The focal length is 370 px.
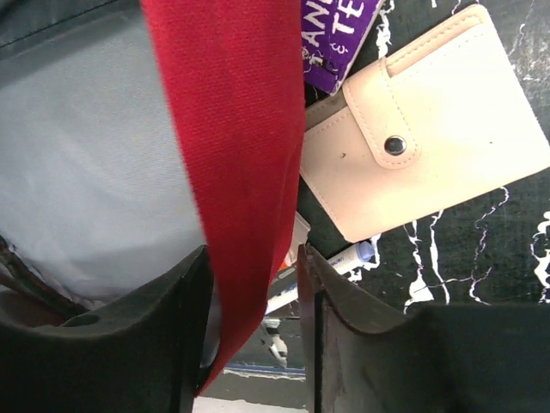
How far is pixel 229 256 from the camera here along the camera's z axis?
0.11m

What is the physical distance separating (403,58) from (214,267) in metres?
0.13

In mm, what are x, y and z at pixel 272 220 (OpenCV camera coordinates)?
(-1, 4, 118)

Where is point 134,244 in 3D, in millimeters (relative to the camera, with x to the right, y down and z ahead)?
(-99, 27, 261)

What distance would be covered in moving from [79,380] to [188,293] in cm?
5.0

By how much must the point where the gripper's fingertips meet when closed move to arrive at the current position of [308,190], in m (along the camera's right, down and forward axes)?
(0.028, -0.029, 0.076)

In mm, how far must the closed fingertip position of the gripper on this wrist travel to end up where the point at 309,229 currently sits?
93

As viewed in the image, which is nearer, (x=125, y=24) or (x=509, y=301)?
(x=125, y=24)

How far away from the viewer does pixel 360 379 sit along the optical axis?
5.5cm

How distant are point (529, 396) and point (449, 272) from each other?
0.21 metres

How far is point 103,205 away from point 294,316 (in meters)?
0.16

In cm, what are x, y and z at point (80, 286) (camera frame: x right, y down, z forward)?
(-16.3, 6.7, 30.9)

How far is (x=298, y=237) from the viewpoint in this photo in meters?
0.24

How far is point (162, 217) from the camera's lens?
0.788ft

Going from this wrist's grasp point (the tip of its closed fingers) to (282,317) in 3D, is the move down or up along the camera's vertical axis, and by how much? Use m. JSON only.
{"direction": "down", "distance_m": 0.070}

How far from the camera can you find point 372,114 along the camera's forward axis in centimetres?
17.1

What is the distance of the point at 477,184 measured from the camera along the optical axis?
6.89 inches

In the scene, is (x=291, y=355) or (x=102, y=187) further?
(x=291, y=355)

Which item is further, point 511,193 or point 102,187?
point 102,187

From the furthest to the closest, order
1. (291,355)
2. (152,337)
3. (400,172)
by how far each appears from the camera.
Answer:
1. (291,355)
2. (400,172)
3. (152,337)

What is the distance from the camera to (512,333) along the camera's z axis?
0.03 meters

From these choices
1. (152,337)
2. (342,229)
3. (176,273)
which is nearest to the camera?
(152,337)

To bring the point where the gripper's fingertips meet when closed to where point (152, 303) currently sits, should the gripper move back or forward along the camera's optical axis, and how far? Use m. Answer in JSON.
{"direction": "back", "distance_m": 0.064}

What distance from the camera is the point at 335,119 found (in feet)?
0.59

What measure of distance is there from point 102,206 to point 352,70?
180 millimetres

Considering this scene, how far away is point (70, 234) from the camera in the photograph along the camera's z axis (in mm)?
274

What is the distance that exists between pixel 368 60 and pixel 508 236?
121 mm
